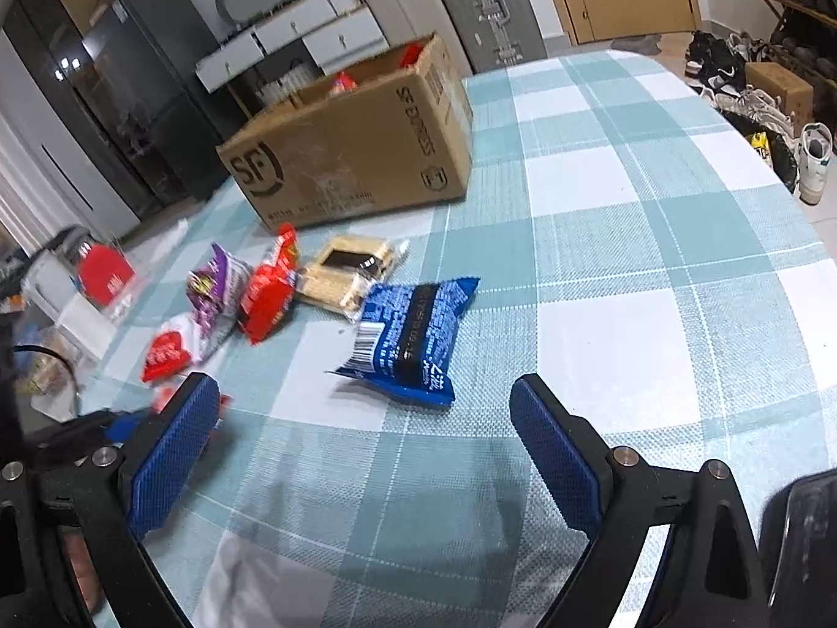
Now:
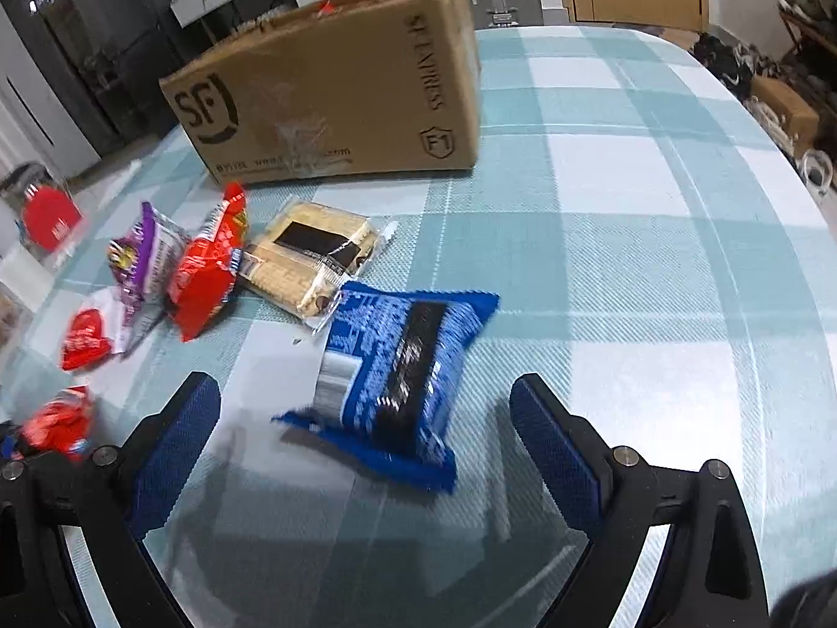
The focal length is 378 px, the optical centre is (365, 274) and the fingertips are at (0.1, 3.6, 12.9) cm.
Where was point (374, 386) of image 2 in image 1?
[392, 338]
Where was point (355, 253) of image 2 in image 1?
[380, 265]
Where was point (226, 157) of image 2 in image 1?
[275, 207]
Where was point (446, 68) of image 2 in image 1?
[431, 123]
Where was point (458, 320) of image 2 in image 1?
[448, 292]
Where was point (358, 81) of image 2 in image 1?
[370, 140]
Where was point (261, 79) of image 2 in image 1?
[298, 143]
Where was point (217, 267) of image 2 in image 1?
[279, 282]
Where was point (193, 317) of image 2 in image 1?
[260, 324]
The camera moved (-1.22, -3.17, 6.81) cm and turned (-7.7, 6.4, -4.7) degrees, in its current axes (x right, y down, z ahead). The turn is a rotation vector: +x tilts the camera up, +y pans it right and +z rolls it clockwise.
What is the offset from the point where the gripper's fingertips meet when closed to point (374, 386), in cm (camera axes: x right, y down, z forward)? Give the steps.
In image 1: (392, 338)
Lens distortion: small
Without the rotation = (392, 338) rotated by (7.7, -6.4, 4.7) degrees = (346, 287)
Disparity in y = 287 − 386 = -99 px
Pixels from centre = 287 − 274 = 13 px
Depth = (focal length × move down − pixels from centre × move ahead) / disparity = (378 × (-3.17) − 13 × 6.81) / (-99) = (-1198.26 − 88.53) / (-99) = -1286.79 / (-99) = 13.0 cm
Right of the camera = (x − centre x) × depth / focal length = (374 − 365) × 13.0 / 378 = 0.3 cm
Down from the camera = (y − centre y) × depth / focal length = (386 − 274) × 13.0 / 378 = 3.9 cm
Offset = (right, down, depth) − fingertips = (0.3, 3.9, 13.0) − (0.1, 3.6, 12.9) = (0.2, 0.3, 0.1) cm
Would the fingertips close on that exact spot? yes
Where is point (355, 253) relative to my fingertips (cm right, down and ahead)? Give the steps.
In image 1: (380, 265)
Lens distortion: small
Without the rotation = (380, 265) rotated by (7.7, -6.4, 4.7) degrees = (340, 213)
Disparity in y = 213 − 253 = -40 px
Pixels from centre = 213 − 274 = -61 px
Depth = (focal length × move down − pixels from centre × move ahead) / disparity = (378 × (-3.17) − (-61) × 6.81) / (-40) = (-1198.26 − (-415.41)) / (-40) = -782.85 / (-40) = 19.6 cm
Right of the camera = (x − centre x) × depth / focal length = (355 − 365) × 19.6 / 378 = -0.5 cm
Down from the camera = (y − centre y) × depth / focal length = (253 − 274) × 19.6 / 378 = -1.1 cm
Offset = (right, down, depth) − fingertips = (-0.5, -1.1, 19.6) − (0.1, 3.6, 12.9) = (-0.6, -4.7, 6.7) cm
Would the fingertips close on that exact spot? no
